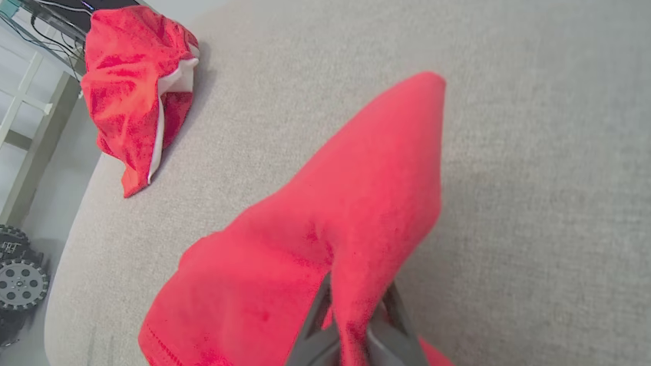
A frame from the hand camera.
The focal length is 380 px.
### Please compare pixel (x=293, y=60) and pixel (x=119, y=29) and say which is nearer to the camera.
Pixel (x=293, y=60), I think.

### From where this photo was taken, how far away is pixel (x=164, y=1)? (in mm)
It's 994 mm away.

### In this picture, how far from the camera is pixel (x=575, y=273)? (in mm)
Its depth is about 122 mm.

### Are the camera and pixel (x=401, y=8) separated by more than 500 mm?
No.

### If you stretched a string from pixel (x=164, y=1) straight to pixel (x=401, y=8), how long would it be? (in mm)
I get 915 mm.

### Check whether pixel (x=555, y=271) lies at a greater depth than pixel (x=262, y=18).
No.

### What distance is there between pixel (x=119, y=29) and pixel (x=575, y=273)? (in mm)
My estimate is 419 mm.

